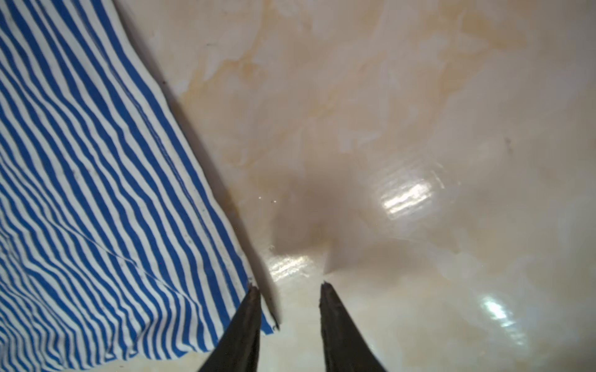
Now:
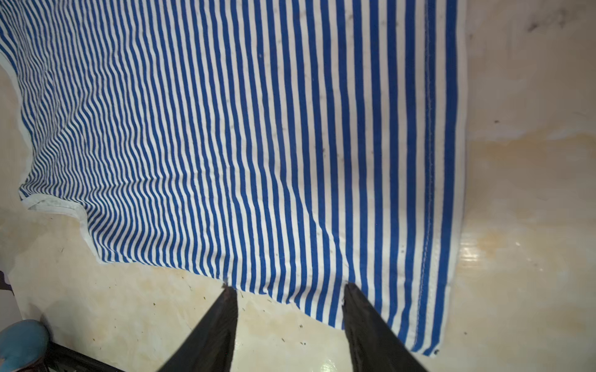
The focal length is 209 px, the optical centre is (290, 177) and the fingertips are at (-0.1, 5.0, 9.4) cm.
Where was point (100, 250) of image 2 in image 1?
out of view
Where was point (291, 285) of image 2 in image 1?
[131, 333]
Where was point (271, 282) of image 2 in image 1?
[112, 342]
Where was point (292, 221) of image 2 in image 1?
[93, 265]
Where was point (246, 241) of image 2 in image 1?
[71, 309]
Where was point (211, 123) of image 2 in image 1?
out of view
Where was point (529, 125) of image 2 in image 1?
[187, 71]
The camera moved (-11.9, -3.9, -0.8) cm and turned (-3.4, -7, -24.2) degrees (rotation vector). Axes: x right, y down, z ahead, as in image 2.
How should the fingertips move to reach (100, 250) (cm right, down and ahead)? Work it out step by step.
Match in image 1: out of view, so can't triangulate
Depth: about 24.2 cm
Right of the camera: about -22.0 cm
Down from the camera: about 8.0 cm
From the fingertips = (right, down, depth) - fingertips = (-22.0, 8.0, 24.2) - (-0.1, 5.0, 9.4) = (-21.9, 3.0, 14.8) cm
Between the fingers? no
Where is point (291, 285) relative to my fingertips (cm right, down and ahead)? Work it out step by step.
Match in image 1: (131, 333)
Lens distortion: small
With the camera's turn undone = (131, 333) rotated by (3.4, 7, 24.2) degrees = (131, 239)
Shift in x = 131 - 291 = -160 px
Pixels from centre = 131 - 290 = -159 px
Depth = (focal length * move right - pixels from centre * move ahead) / shift = (209 * (-11.9) - (-159) * (-0.8)) / (-160) = (-2487.1 - 127.2) / (-160) = -2614.3 / (-160) = 16.3 cm
Right of the camera: about 0.1 cm
Down from the camera: about 7.9 cm
From the fingertips = (right, down, depth) - fingertips = (0.1, 7.9, 16.3) - (-0.1, 5.0, 9.4) = (0.2, 2.9, 6.9) cm
Between the fingers? no
